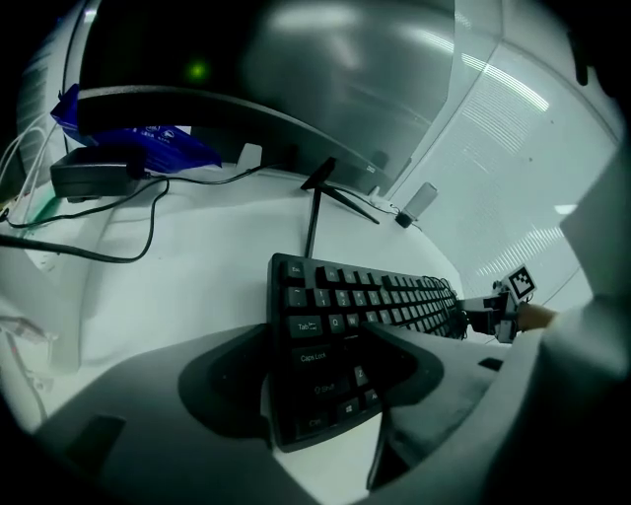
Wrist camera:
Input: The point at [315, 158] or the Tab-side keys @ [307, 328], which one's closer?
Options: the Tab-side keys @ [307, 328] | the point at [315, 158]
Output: the Tab-side keys @ [307, 328]
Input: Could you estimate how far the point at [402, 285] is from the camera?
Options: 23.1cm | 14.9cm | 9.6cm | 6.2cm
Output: 14.9cm
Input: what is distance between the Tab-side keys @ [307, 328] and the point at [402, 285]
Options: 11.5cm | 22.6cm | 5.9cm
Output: 11.5cm
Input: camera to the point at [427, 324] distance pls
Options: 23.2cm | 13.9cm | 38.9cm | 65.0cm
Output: 13.9cm
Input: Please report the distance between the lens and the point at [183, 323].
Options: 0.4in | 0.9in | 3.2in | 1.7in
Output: 3.2in
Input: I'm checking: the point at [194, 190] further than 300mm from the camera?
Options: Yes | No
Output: No
